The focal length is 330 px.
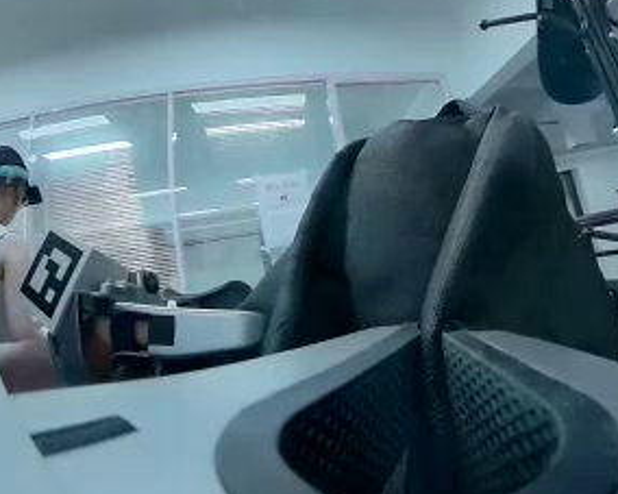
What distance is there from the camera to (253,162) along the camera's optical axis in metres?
2.252

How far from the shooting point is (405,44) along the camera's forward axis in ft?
7.095

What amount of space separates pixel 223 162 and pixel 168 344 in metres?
2.165

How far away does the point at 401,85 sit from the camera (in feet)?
7.277

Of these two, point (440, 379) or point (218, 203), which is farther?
point (218, 203)

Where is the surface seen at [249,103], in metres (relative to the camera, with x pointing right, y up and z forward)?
(-0.459, 0.966, 2.240)

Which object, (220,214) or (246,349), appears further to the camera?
(220,214)

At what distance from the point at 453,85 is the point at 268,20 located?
59.82 inches

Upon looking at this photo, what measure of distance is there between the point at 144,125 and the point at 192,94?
0.381 meters

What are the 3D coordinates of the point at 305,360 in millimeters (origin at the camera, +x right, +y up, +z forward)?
(-2, -32, 97)

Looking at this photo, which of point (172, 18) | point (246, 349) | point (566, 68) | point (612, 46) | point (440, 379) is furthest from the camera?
point (172, 18)

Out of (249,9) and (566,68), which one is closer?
(566,68)

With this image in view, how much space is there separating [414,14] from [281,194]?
1.807 m

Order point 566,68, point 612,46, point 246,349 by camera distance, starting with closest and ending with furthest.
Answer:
point 246,349 → point 612,46 → point 566,68

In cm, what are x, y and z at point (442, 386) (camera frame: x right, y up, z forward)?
(4.1, -4.8, 10.3)

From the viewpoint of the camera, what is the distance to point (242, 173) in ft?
7.371

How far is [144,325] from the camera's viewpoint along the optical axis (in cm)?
22.5

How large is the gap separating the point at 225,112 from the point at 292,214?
0.865 meters

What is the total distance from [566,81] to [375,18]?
227.6 cm

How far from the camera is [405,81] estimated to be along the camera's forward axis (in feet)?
7.170

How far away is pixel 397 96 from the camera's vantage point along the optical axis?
7.533ft

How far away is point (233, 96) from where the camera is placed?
220.4 centimetres

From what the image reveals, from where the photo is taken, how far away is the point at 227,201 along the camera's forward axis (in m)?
2.243
